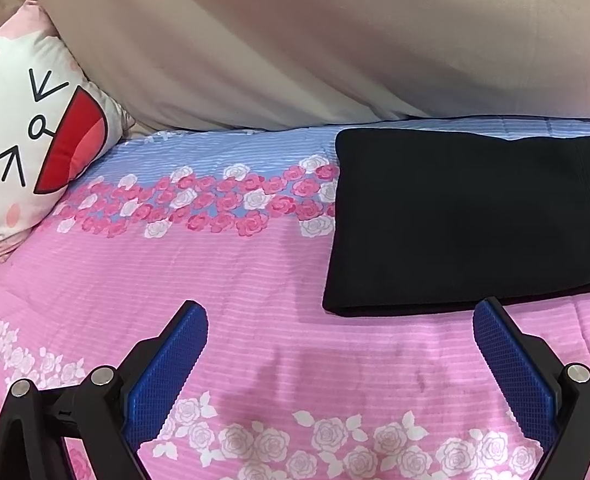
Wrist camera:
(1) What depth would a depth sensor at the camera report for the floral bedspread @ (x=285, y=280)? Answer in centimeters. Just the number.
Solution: 29.4
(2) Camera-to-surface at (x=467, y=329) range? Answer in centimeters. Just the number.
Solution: 22.2
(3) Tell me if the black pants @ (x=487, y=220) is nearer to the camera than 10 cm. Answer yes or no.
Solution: No
